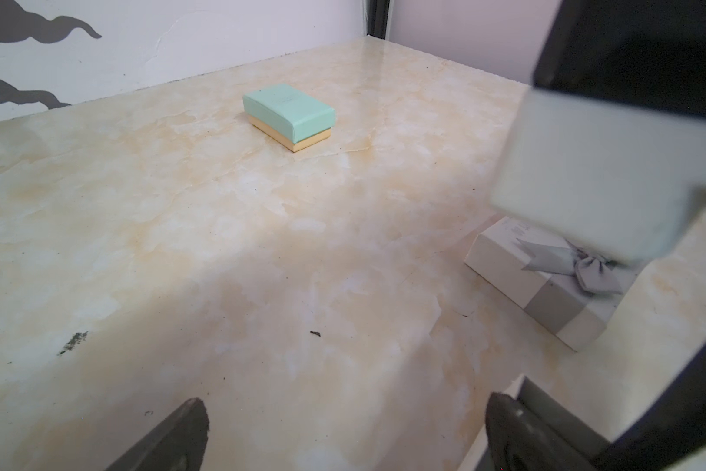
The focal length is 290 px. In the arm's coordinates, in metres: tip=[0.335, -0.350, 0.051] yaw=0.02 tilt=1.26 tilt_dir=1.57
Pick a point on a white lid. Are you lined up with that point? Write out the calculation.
White lid: pixel (551, 279)
Spot straight below the gripper: (339, 450)
Error right in the picture: about 0.113 m
Error up in the picture: about 0.070 m
Picture right, in the arm's axes = (cos(yaw), sin(yaw)) = (cos(0.02), sin(0.02)) = (1.000, 0.020)
Picture up, in the arm's axes = (-sin(yaw), cos(yaw)) = (-0.020, 1.000)
Move = error right * picture right + error up * picture up = 0.113 * (1.000, 0.020) + 0.070 * (-0.020, 1.000) = (0.112, 0.072) m
Target = tip + move = (0.335, -0.350) + (0.112, 0.072) = (0.447, -0.278) m
Distance to move = sqrt(0.112^2 + 0.072^2) = 0.133 m
Lined up (within 0.02 m)? 0.133 >= 0.02, so no
